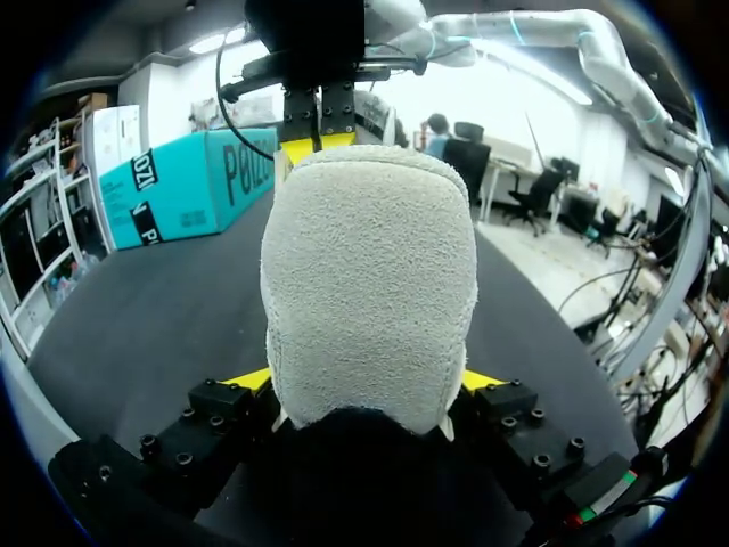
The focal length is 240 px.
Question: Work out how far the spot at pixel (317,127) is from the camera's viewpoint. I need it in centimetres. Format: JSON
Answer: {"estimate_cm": 14}

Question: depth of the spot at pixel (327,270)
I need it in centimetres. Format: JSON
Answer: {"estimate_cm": 6}

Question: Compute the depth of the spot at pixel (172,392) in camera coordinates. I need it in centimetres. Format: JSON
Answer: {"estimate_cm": 11}

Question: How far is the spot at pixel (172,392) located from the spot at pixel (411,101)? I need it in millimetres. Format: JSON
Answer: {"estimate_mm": 3383}

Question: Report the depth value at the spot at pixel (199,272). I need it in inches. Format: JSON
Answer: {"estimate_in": 9}

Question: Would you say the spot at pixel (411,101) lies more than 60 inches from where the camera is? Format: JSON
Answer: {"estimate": true}

